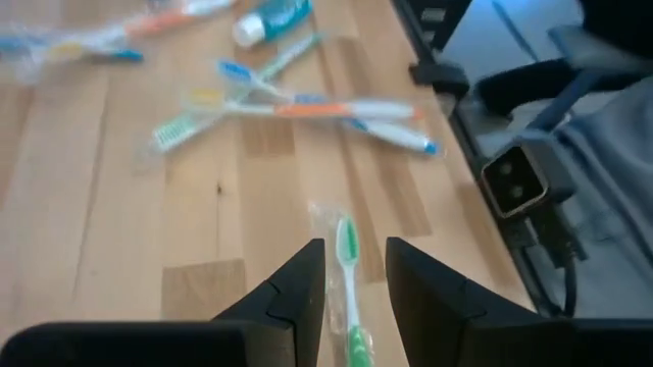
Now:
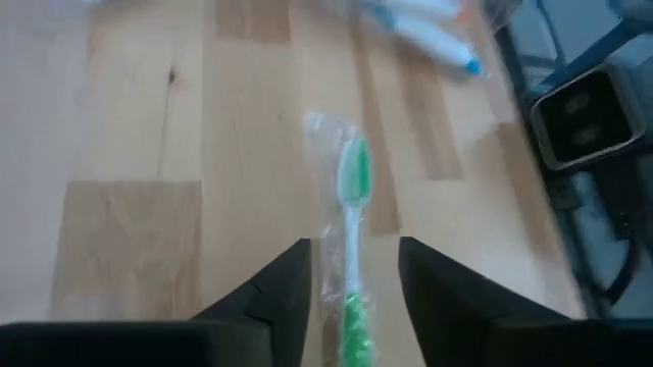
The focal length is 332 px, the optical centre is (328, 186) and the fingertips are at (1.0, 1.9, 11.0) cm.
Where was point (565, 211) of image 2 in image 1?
[521, 249]
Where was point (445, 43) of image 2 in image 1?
[407, 135]
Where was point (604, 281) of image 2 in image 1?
[559, 301]
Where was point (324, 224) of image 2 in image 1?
[329, 278]
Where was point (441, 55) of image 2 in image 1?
[405, 144]
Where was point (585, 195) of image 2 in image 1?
[533, 235]
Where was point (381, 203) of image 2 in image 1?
[370, 257]
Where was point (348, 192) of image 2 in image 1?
[343, 255]
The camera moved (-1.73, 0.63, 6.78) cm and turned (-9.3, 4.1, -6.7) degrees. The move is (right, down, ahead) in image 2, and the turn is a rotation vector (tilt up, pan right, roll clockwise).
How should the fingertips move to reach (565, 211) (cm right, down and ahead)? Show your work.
Match in image 1: (521, 249)
Lens distortion: small
Corrected for the turn = (521, 249) rotated by (9.3, -4.1, 6.7) degrees = (482, 213)
Shift in x = 482 - 565 = -83 px
Pixels from centre = 482 - 328 = 154 px
Depth = (focal length * move right - pixels from centre * move ahead) / shift = (332 * (-1.73) - 154 * 6.78) / (-83) = (-574.36 - 1044.12) / (-83) = -1618.48 / (-83) = 19.5 cm
Right of the camera ≈ 14.2 cm
Down from the camera ≈ 1.5 cm
From the fingertips = (right, down, depth) - fingertips = (14.2, 1.5, 19.5) - (1.0, 1.9, 11.0) = (13.2, -0.4, 8.5) cm
Between the fingers? no
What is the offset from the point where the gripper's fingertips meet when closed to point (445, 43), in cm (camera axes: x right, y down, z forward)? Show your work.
Match in image 1: (407, 135)
Lens distortion: small
Corrected for the turn = (407, 135) rotated by (9.3, -4.1, 6.7) degrees = (393, 88)
Shift in x = 393 - 445 = -52 px
Pixels from centre = 393 - 328 = 65 px
Depth = (focal length * move right - pixels from centre * move ahead) / shift = (332 * (-1.73) - 65 * 6.78) / (-52) = (-574.36 - 440.7) / (-52) = -1015.06 / (-52) = 19.5 cm
Right of the camera ≈ 7.0 cm
Down from the camera ≈ -8.6 cm
From the fingertips = (right, down, depth) - fingertips = (7.0, -8.6, 19.5) - (1.0, 1.9, 11.0) = (6.0, -10.5, 8.5) cm
Between the fingers? no
